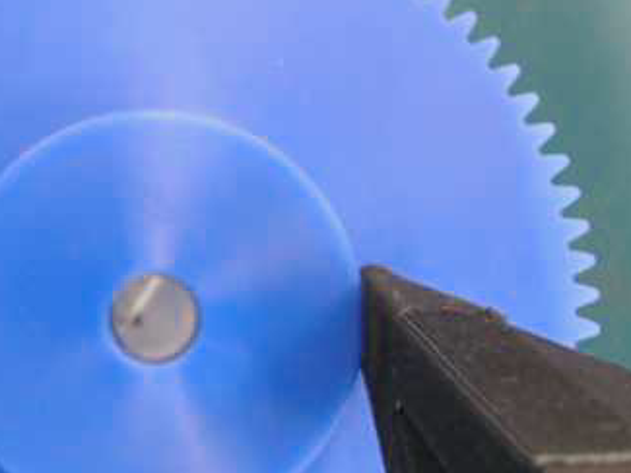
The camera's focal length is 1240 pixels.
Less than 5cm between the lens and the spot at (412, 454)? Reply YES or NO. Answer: NO.
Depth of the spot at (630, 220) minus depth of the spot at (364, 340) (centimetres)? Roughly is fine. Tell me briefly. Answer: About 8cm further away.
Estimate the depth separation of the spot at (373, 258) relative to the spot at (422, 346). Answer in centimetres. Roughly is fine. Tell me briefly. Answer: About 3cm further away.
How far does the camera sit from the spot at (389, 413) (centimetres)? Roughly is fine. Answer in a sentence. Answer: Its depth is about 14cm.
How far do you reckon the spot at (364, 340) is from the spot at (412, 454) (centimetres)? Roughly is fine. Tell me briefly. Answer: approx 2cm
